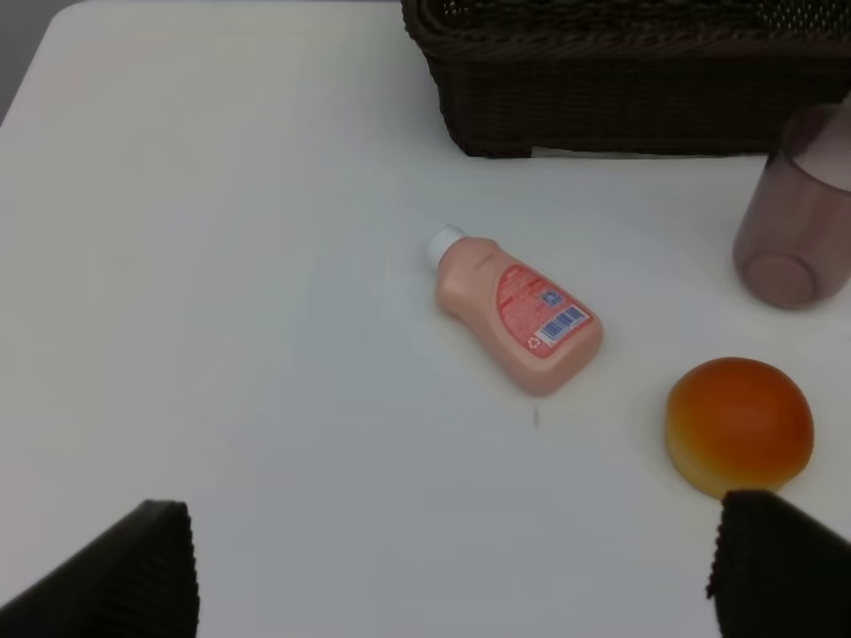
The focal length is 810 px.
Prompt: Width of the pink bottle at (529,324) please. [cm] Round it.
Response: 5

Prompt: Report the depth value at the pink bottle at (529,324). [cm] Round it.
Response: 41

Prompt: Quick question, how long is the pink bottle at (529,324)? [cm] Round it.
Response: 11

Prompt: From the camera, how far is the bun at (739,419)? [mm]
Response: 365

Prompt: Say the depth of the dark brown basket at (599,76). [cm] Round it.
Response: 47

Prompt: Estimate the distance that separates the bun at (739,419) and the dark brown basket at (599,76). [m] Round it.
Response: 0.21

